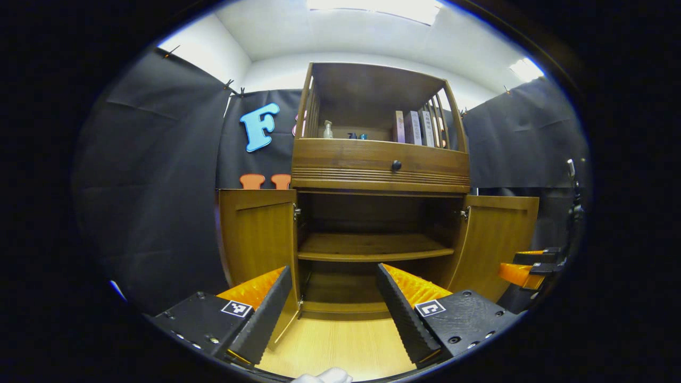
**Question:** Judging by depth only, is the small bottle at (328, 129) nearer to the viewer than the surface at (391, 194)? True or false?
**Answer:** False.

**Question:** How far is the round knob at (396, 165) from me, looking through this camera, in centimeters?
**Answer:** 40.5 centimeters.

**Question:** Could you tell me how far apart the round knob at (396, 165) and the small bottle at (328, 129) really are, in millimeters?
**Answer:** 440 millimeters.

